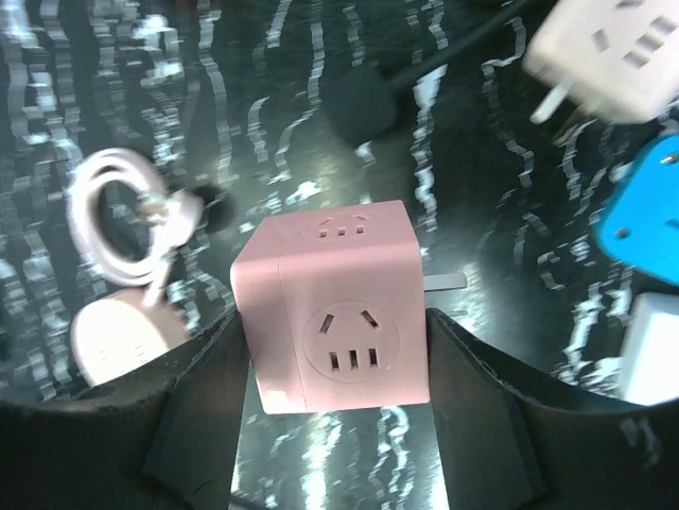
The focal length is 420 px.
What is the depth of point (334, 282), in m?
0.123
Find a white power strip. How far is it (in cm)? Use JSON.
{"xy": [607, 53], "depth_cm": 15.5}
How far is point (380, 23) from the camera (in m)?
0.231
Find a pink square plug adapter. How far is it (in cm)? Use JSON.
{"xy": [326, 281], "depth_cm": 12.3}
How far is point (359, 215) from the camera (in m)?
0.156
